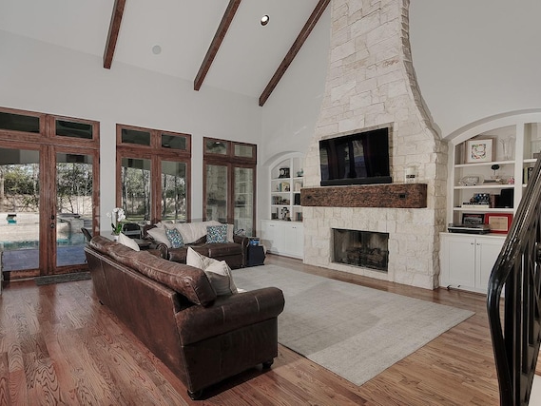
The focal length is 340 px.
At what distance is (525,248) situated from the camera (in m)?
1.38

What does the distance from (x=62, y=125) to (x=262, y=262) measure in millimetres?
4440

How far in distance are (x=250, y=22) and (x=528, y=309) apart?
6814 millimetres

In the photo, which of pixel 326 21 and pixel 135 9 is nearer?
pixel 135 9

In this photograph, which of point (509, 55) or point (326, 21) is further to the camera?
point (326, 21)

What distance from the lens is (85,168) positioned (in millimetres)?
6167

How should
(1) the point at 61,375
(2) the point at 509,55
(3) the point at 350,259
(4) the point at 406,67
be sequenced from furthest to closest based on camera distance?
(3) the point at 350,259, (4) the point at 406,67, (2) the point at 509,55, (1) the point at 61,375

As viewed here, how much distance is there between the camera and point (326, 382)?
99.5 inches

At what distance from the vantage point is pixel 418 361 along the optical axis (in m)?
2.85

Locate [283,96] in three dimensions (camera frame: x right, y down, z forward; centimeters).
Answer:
(32, -257, 817)

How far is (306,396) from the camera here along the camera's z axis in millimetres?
2342

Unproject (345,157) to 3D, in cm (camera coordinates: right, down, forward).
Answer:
(137, -83, 618)

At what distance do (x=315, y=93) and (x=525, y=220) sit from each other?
6.42 metres

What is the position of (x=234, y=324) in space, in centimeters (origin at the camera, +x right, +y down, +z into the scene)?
(-26, 86, 241)

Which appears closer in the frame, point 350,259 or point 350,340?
point 350,340

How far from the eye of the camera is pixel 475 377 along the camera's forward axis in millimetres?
2609

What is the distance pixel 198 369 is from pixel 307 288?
2.95m

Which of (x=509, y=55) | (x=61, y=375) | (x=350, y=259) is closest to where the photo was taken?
(x=61, y=375)

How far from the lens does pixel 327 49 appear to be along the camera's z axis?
7025mm

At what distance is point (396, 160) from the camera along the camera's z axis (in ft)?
18.3

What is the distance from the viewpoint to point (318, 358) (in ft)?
9.46

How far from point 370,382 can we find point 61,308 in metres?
3.68

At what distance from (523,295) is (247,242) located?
5558mm
